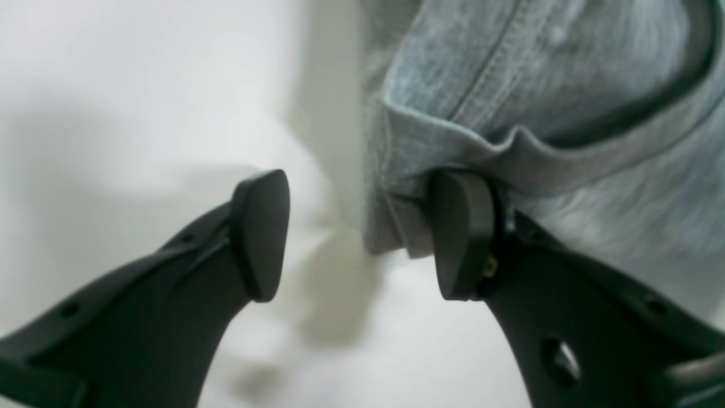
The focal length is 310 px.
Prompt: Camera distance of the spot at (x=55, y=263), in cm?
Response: Roughly 11.8 centimetres from the viewpoint.

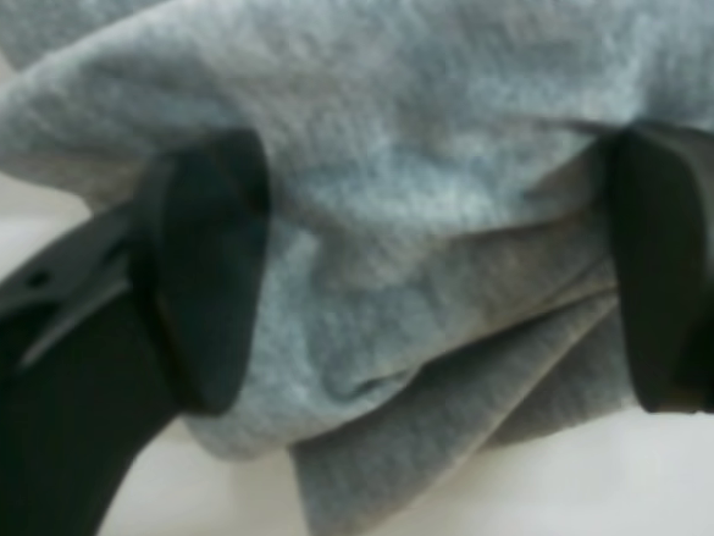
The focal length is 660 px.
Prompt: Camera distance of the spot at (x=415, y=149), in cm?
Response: Roughly 10.0 centimetres from the viewpoint.

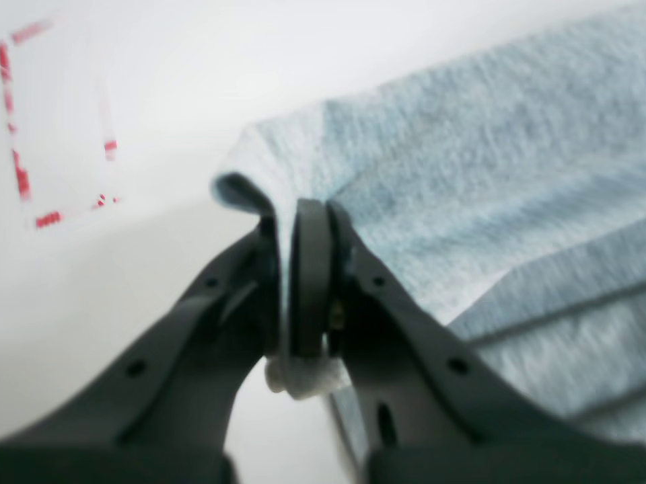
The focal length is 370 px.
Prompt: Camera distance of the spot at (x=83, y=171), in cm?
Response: Roughly 24.4 centimetres from the viewpoint.

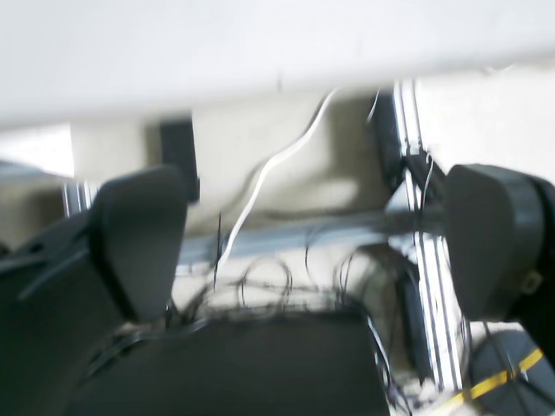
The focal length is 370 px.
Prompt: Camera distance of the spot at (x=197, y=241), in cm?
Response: Roughly 90.3 centimetres from the viewpoint.

